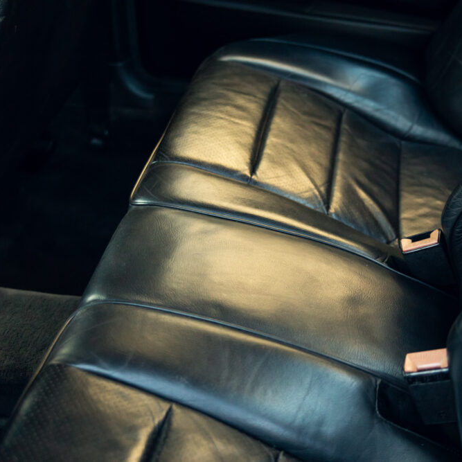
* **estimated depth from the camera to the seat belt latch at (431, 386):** 1034 mm
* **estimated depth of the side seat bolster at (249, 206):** 1282 mm
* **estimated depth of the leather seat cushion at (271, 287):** 1155 mm
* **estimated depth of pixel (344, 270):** 1205 mm
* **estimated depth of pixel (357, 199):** 1375 mm
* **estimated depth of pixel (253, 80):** 1546 mm
